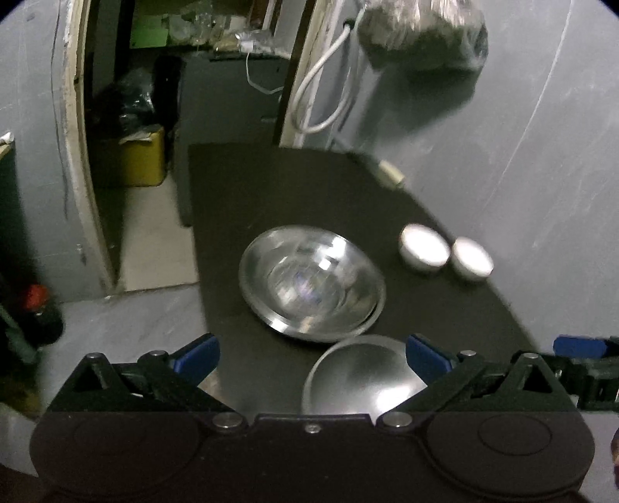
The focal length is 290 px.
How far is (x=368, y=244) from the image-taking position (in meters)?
0.443

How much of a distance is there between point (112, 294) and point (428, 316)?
1.251 metres

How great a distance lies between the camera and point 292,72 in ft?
2.747

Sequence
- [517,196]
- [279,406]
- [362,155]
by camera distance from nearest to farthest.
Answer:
1. [279,406]
2. [517,196]
3. [362,155]

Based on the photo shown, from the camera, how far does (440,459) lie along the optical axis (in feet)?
0.142

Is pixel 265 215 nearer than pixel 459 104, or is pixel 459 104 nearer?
pixel 265 215

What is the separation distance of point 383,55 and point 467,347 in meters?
0.583

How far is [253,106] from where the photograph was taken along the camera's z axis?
3.693 ft

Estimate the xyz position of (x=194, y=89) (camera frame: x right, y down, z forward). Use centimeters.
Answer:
(-49.3, -72.6, 95.6)

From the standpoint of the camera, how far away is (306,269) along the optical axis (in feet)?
1.155

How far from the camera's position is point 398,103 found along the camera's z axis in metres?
0.645

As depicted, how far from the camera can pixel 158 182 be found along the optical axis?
163.0 cm

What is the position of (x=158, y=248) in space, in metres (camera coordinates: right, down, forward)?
(-0.783, -0.088, 1.306)

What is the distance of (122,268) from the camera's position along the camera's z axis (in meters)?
1.153

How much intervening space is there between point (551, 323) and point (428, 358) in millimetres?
459

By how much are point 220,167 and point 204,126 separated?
2.602 ft

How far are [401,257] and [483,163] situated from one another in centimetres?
27.2

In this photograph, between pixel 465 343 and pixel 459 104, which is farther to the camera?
pixel 459 104

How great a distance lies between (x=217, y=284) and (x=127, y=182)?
5.614ft

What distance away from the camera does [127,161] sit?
1418 mm

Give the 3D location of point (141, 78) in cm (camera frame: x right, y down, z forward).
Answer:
(-106.4, -115.8, 126.7)

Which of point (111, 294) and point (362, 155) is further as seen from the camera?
point (111, 294)

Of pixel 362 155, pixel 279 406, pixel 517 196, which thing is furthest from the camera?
pixel 362 155
